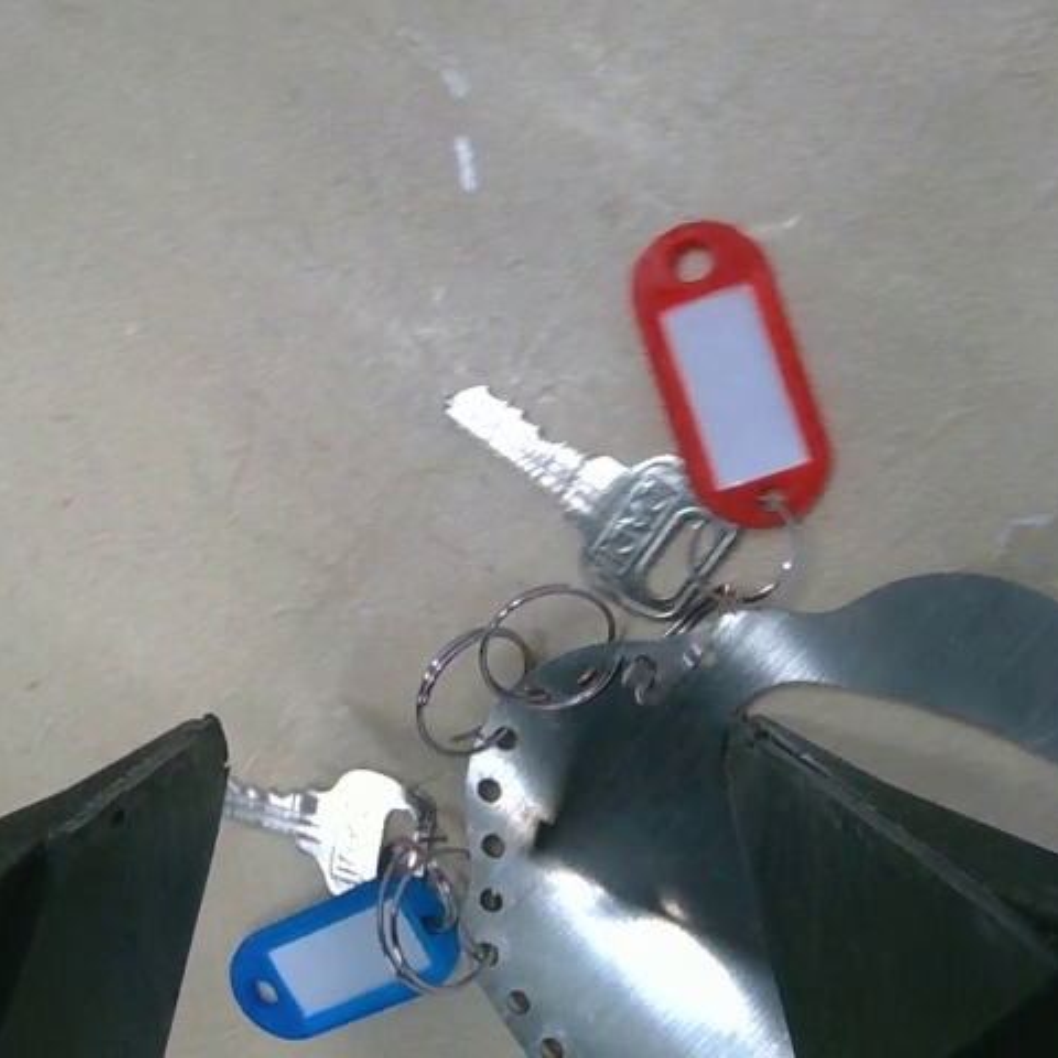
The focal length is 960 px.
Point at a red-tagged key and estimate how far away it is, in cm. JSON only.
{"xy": [708, 303], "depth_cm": 15.1}
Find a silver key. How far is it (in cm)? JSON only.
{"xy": [331, 821], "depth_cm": 17.7}
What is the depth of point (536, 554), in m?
0.163
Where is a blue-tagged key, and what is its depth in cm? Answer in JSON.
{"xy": [311, 975], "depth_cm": 17.6}
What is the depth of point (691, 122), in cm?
15.2
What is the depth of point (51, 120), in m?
0.188
